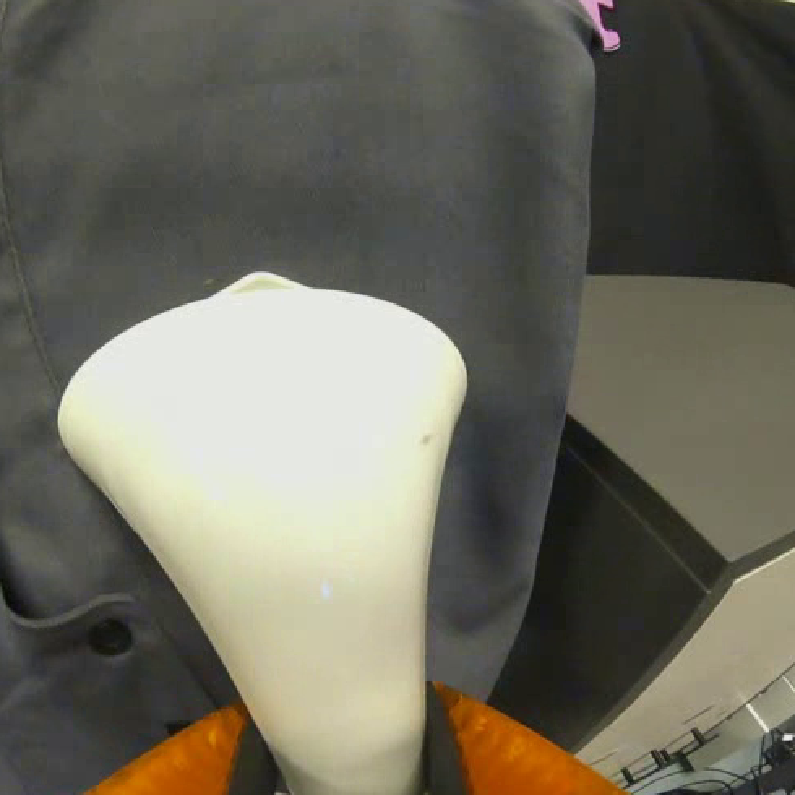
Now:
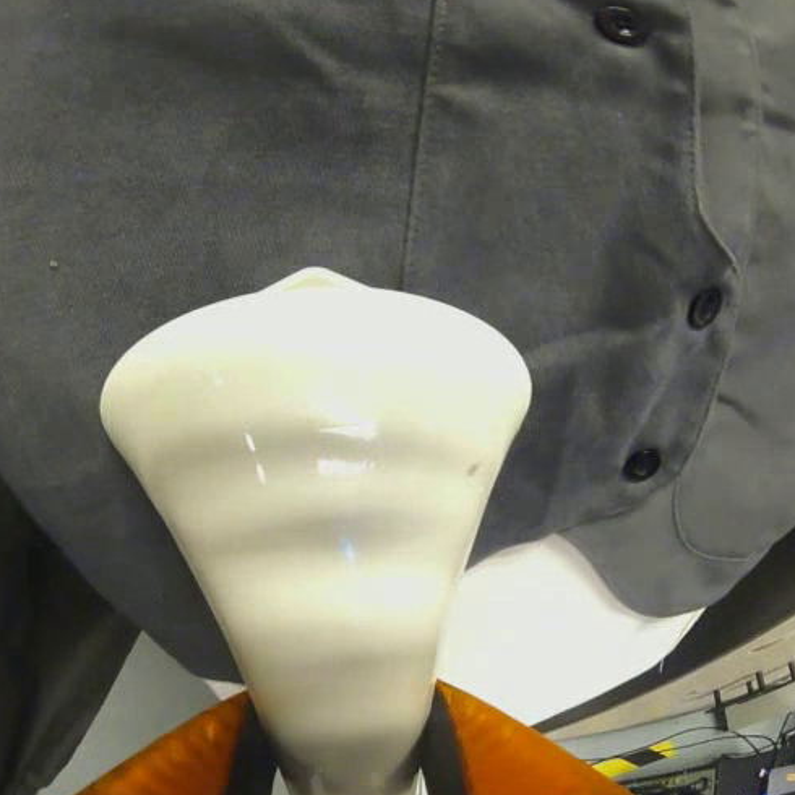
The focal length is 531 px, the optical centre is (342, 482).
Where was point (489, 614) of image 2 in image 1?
out of view
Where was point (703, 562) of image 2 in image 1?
hidden
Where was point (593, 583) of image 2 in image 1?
out of view
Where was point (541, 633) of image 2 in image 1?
out of view
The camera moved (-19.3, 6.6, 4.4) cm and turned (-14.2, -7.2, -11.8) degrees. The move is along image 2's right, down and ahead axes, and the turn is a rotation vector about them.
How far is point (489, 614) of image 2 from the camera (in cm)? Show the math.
Match in image 1: out of view, so can't triangulate
Depth by eye ≈ 26.7 cm
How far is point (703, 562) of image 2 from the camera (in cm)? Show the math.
Match in image 1: hidden, so can't triangulate
Depth by eye ≈ 23.5 cm
